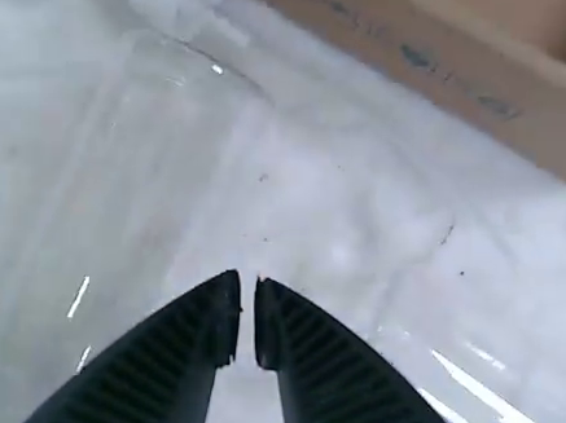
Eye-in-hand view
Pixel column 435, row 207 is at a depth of 175 mm.
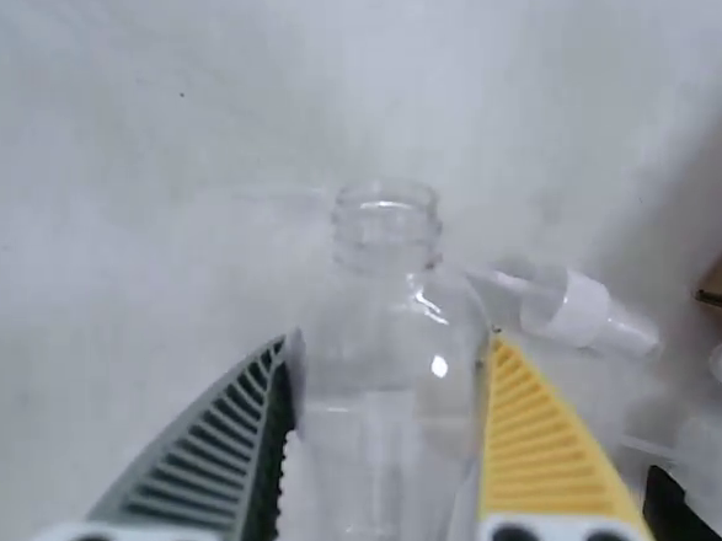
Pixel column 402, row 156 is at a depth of 172 mm.
